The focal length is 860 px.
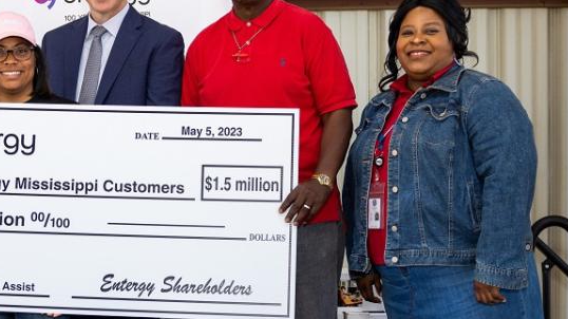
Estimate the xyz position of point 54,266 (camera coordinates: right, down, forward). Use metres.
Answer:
(-0.68, 0.32, 2.50)

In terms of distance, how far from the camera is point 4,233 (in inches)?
98.8

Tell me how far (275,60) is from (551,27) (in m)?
3.13

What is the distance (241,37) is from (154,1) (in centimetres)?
151

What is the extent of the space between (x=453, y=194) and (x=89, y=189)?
41.0 inches

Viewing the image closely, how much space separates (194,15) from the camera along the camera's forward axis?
13.5ft

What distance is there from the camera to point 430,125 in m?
2.48

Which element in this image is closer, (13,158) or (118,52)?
(13,158)

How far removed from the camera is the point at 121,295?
251 centimetres

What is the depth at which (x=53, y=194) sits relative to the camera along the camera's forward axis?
2529mm

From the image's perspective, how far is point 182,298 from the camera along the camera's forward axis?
2529mm

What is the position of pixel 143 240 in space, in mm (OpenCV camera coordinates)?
(-419, 241, 2538)

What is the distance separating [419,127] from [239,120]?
1.65 ft

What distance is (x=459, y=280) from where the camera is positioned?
248cm

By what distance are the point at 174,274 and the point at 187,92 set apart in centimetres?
63

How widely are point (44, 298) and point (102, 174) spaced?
15.9 inches

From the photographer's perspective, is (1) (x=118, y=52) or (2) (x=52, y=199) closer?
(2) (x=52, y=199)

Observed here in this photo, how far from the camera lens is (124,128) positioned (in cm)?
255

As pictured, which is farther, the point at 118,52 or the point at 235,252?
the point at 118,52

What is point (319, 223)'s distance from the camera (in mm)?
2644

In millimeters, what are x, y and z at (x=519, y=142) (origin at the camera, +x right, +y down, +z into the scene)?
(623, -47, 2443)
